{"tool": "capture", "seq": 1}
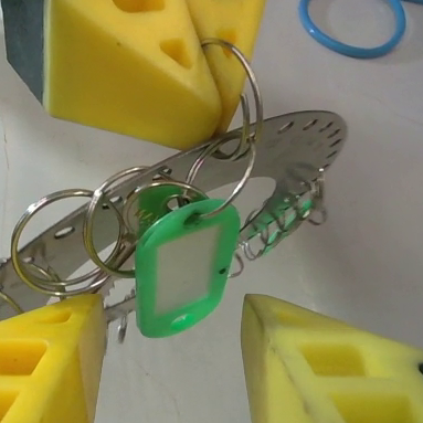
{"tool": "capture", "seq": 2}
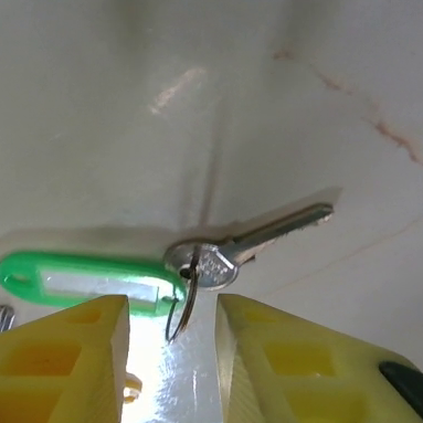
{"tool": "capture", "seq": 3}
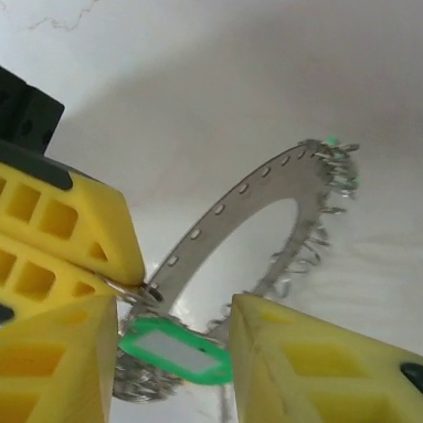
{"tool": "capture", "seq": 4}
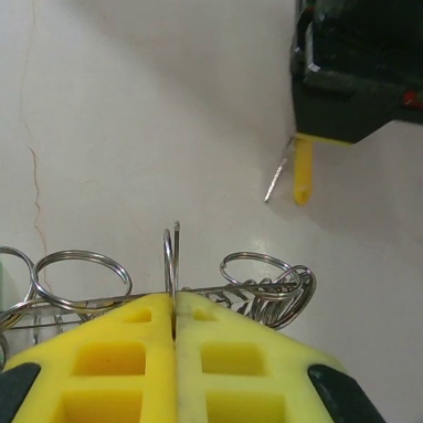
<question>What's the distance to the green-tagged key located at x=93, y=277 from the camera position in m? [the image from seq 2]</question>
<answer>0.112 metres.</answer>
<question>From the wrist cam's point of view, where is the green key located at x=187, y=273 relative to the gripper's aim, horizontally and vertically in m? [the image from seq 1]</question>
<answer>0.003 metres right, 0.002 metres up.</answer>
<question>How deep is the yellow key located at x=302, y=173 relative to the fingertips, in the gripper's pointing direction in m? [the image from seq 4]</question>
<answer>0.193 metres.</answer>
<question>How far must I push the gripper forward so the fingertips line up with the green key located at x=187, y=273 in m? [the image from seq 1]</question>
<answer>0.011 metres.</answer>
